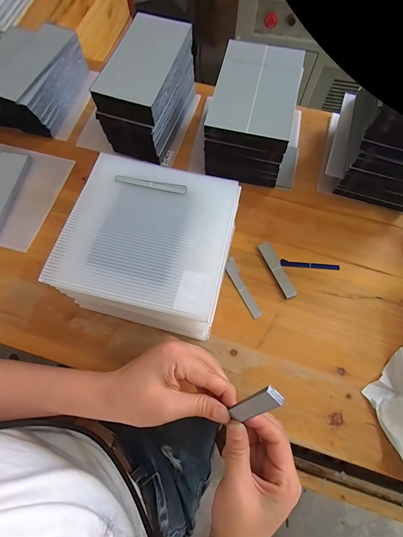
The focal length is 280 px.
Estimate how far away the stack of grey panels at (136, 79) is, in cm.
41.5
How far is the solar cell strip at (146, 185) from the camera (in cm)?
30.8
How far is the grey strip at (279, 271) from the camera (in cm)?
37.5
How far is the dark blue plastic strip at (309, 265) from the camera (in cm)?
38.9
